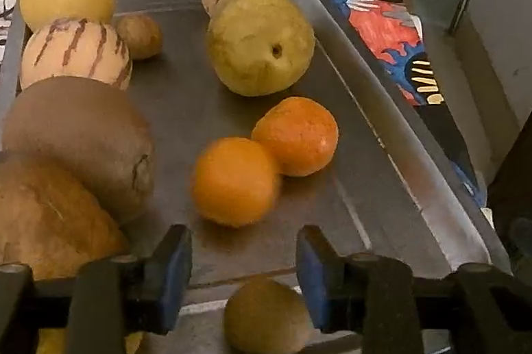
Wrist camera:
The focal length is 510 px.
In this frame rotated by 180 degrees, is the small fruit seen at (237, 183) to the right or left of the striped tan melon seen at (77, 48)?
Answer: Left.
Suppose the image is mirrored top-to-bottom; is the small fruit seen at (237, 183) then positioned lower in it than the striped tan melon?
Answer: No.
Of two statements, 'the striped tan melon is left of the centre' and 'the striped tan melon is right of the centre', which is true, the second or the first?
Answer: The first.
